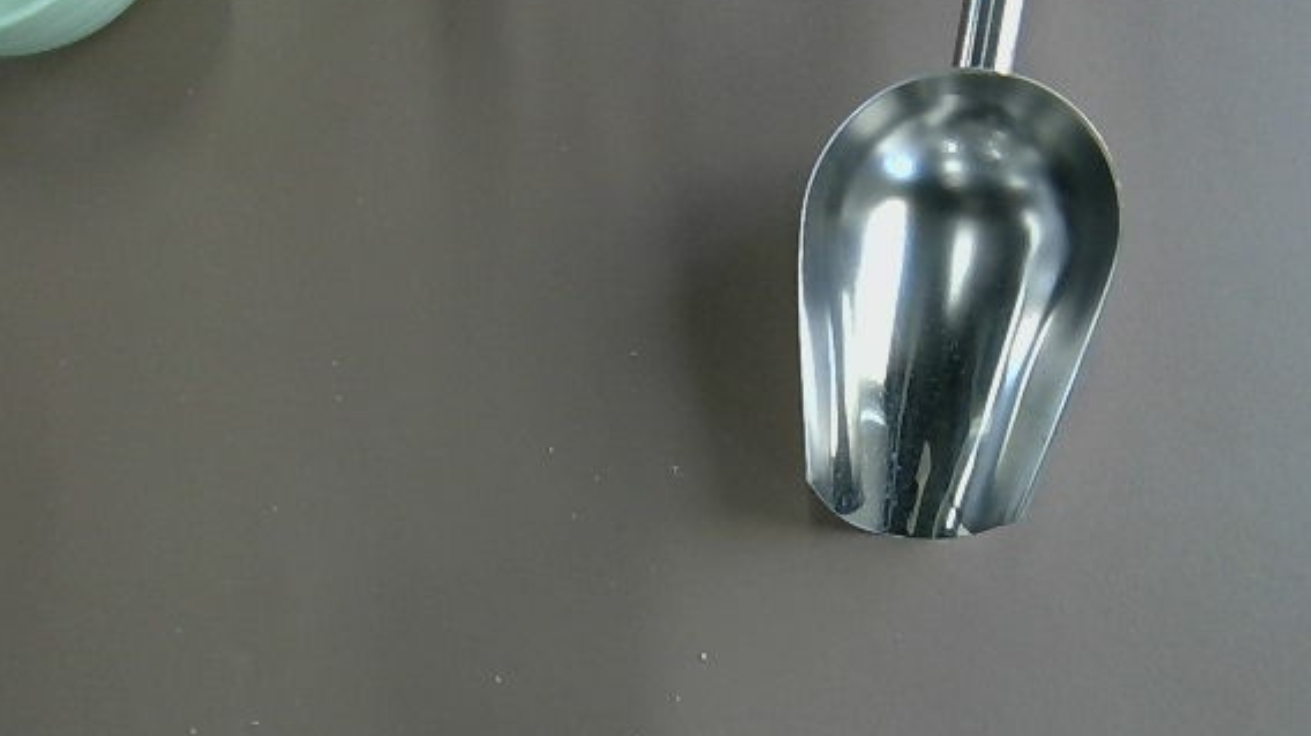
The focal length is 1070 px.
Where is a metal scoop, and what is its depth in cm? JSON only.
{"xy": [961, 201], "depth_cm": 33.9}
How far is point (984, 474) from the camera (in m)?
0.335
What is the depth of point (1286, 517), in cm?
34.7
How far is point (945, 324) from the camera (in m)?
0.340
